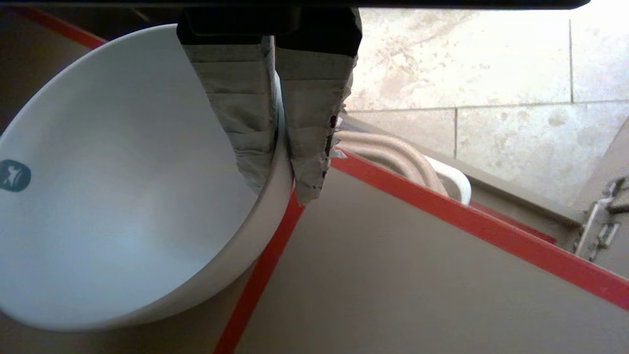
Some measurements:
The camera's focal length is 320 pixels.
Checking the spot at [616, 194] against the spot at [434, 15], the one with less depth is the spot at [616, 194].
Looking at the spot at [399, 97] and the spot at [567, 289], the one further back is the spot at [399, 97].
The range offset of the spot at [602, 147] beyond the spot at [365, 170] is 37 cm.
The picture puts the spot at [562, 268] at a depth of 11 cm.
